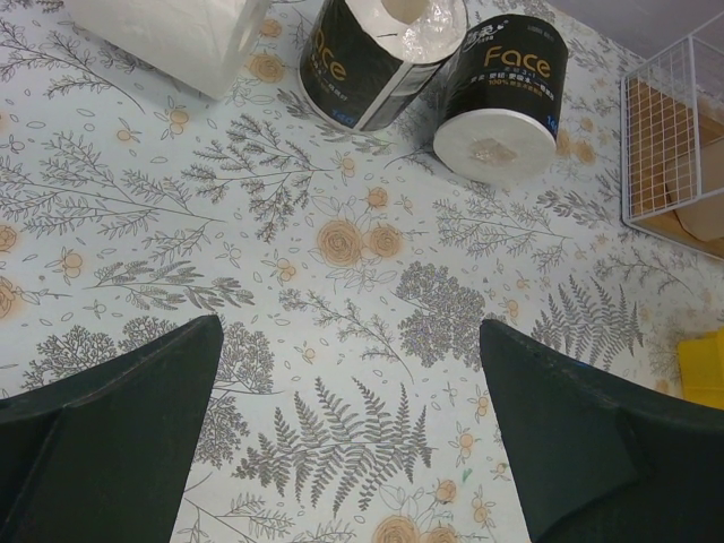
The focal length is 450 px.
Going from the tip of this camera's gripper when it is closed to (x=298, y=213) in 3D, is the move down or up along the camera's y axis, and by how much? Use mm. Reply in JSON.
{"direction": "up", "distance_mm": 68}

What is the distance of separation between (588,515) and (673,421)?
0.029m

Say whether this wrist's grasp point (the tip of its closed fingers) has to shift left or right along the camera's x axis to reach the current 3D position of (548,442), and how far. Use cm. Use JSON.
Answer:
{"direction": "right", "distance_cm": 4.5}

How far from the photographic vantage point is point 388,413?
0.354m

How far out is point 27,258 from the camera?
28.4 cm

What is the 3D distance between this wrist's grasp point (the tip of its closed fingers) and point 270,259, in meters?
0.205

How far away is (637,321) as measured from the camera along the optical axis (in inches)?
18.81

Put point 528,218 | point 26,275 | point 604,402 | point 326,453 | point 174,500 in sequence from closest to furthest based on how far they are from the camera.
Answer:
point 604,402
point 174,500
point 26,275
point 326,453
point 528,218

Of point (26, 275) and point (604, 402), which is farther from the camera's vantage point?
point (26, 275)

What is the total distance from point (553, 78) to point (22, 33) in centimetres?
39.7

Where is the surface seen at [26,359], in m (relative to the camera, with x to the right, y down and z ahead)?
(-0.204, 0.052, 0.274)

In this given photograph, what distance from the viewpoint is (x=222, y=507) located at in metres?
0.298

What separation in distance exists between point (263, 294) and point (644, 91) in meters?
0.536

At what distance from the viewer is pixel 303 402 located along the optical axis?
0.332 m

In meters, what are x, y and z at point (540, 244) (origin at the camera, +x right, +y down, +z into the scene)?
(0.189, -0.031, 0.446)

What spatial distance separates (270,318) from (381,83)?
190 millimetres

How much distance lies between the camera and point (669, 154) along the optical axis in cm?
53.1

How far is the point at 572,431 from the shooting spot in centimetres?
8.8

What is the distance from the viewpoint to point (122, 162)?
31.6cm

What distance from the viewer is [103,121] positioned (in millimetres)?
316

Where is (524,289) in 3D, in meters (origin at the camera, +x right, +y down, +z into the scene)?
(0.166, 0.013, 0.428)

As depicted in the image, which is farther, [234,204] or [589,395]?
[234,204]

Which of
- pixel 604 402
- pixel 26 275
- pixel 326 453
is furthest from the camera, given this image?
pixel 326 453

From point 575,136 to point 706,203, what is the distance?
15.8 centimetres

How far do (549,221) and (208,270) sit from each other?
0.339 m

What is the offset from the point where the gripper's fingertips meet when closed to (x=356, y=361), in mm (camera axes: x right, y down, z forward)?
(4, 50, 203)
